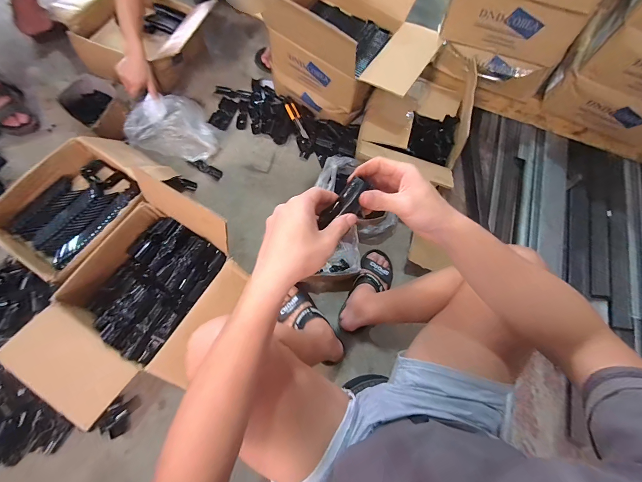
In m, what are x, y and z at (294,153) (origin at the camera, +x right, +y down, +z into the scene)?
(-0.091, -0.296, 0.988)

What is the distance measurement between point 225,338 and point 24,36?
152.3 centimetres

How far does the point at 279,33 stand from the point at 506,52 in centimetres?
61.1

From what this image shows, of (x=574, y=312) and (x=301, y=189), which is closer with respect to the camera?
(x=574, y=312)

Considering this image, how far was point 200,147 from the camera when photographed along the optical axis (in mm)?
983

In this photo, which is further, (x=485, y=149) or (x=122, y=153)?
(x=485, y=149)

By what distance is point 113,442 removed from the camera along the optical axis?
27.52 inches

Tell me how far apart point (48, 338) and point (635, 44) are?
1.439 metres

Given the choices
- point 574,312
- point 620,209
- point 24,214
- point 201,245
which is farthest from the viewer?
point 620,209

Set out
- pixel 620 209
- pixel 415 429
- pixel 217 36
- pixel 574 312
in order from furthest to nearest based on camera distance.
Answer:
pixel 217 36, pixel 620 209, pixel 415 429, pixel 574 312

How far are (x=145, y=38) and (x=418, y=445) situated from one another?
1.351 m

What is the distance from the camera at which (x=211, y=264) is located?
0.714 meters

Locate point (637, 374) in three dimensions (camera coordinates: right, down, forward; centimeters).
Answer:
(32.0, 13.4, 29.3)

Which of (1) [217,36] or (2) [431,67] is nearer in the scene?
(2) [431,67]

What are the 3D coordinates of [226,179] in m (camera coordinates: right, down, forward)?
(-0.309, -0.200, 0.948)

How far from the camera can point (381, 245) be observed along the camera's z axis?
0.863 metres

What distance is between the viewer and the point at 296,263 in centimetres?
29.4

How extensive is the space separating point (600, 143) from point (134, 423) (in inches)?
62.07

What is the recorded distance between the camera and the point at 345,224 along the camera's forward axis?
35.2 cm

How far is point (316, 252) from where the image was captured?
305mm

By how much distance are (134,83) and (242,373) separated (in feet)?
3.405

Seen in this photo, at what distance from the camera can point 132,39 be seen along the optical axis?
884 millimetres

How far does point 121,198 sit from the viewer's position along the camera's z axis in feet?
2.769
